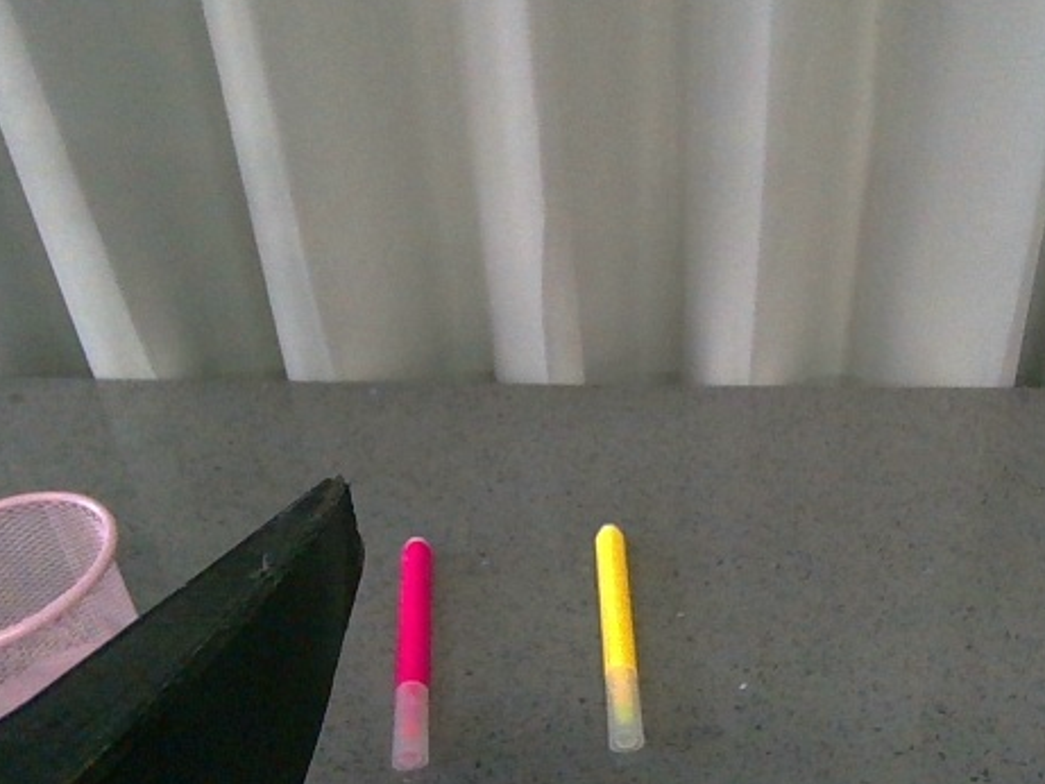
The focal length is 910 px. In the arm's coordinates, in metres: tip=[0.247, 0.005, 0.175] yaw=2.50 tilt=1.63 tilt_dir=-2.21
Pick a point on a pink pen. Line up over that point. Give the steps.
Pink pen: at (415, 597)
Spot straight below the gripper: below the image
Offset right in the image ~ -0.132 m
Offset up in the image ~ 0.261 m
Image right, in the arm's axes = (cos(yaw), sin(yaw)) = (cos(2.50), sin(2.50)) = (-0.801, 0.598)
Image up, in the arm's axes = (-sin(yaw), cos(yaw)) = (-0.598, -0.801)
Move = offset right * image right + offset up * image up = -0.132 * (-0.801, 0.598) + 0.261 * (-0.598, -0.801) = (-0.050, -0.288) m
Goal = tip + move = (0.247, 0.005) + (-0.050, -0.288) = (0.197, -0.283) m
Distance to move = sqrt((-0.050)**2 + (-0.288)**2) = 0.292 m
Lined up before the move (within 0.02 m)? 0.292 >= 0.02, so no
